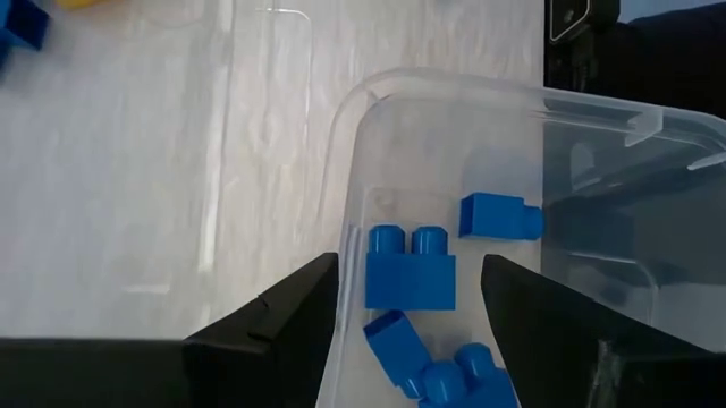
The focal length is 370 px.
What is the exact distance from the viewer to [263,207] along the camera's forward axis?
0.289m

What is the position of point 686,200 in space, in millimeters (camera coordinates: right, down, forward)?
(160, -4, 181)

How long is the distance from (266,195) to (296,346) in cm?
23.4

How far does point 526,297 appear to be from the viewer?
7.7cm

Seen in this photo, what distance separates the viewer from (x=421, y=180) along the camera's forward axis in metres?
0.300

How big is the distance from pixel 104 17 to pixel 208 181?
6.29 inches

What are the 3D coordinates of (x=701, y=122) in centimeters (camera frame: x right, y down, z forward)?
(14.3, -3.6, 15.5)

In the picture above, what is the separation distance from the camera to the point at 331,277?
0.093 meters

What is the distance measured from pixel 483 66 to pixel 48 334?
0.402m

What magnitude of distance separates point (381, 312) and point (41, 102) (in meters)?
0.311

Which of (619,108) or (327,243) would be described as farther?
(327,243)

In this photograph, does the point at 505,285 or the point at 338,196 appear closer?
the point at 505,285

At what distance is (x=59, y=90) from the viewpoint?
0.940 ft

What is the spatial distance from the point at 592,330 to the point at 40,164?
367 mm

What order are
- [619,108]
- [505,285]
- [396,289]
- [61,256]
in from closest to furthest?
[505,285] < [619,108] < [396,289] < [61,256]

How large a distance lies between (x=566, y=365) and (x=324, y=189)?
0.243 meters

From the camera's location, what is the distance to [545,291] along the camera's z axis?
0.251ft

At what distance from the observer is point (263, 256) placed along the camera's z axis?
28.6cm

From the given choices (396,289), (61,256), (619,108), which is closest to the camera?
(619,108)

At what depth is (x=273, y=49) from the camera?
0.301 meters

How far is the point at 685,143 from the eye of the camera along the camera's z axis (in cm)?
16.2

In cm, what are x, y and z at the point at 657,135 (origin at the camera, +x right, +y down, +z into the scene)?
(12.9, -3.2, 16.1)
